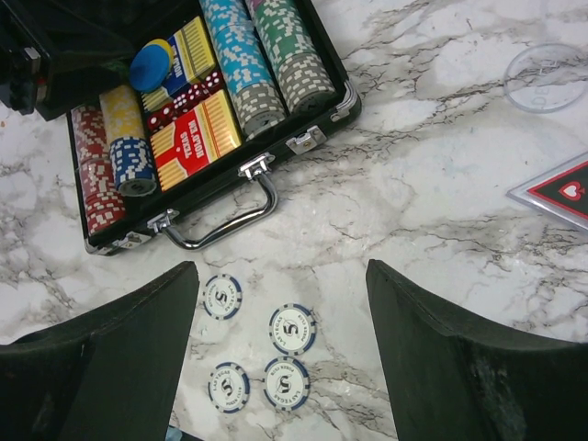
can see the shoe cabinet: False
red-yellow card box pixel: (x=197, y=138)
the spot at (x=333, y=328) distance from viewpoint: 27.6 cm
distance the spot at (x=340, y=108) to the spot at (x=512, y=335): 22.5 cm
red heart in view: True
